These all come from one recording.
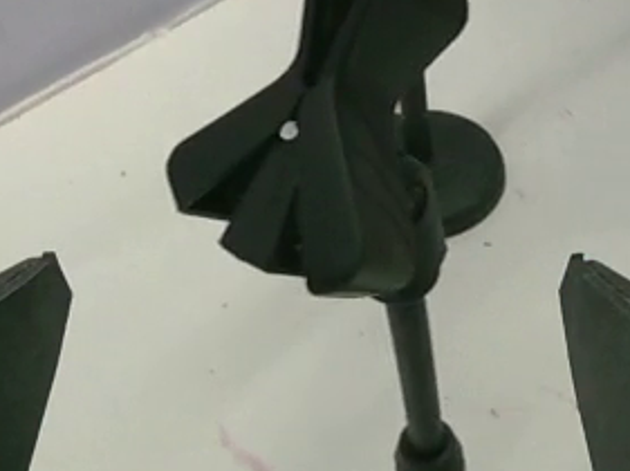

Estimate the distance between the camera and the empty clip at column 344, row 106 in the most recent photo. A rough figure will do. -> About 166 mm.
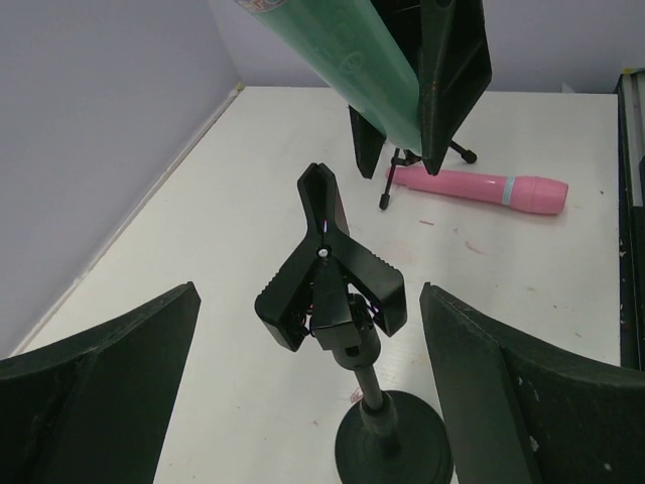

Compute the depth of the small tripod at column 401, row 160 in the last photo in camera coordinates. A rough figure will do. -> 576 mm, roughly.
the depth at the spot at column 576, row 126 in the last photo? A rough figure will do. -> It's about 583 mm away.
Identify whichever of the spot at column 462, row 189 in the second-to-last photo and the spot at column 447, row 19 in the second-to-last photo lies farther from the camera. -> The farther one is the spot at column 462, row 189 in the second-to-last photo.
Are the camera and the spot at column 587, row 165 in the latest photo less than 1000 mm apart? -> Yes.
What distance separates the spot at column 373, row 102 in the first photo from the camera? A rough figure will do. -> Roughly 173 mm from the viewpoint.
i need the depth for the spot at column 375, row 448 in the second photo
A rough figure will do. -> Looks like 366 mm.
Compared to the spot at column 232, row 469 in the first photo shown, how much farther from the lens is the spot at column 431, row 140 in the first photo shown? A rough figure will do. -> About 117 mm.
